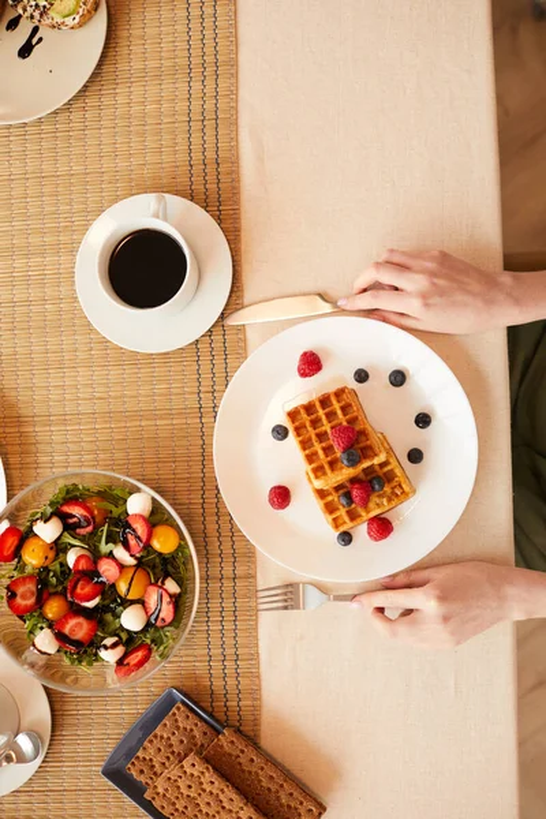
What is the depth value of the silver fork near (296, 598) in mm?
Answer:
1045 millimetres.
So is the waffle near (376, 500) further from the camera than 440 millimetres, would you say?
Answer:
Yep.
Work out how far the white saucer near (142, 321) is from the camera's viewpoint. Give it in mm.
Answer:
1061 millimetres.
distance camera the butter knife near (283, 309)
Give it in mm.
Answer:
1053 millimetres.
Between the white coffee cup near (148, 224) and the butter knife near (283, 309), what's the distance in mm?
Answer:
159 millimetres.
